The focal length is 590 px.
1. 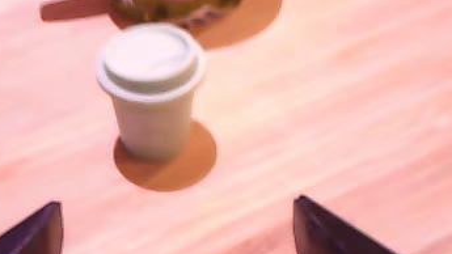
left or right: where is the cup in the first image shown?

left

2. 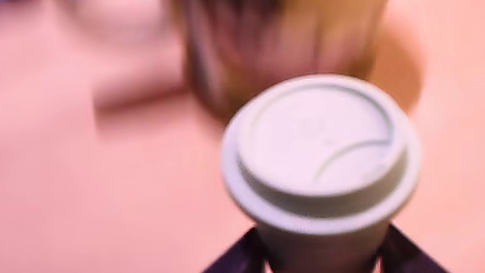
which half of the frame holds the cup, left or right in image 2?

right

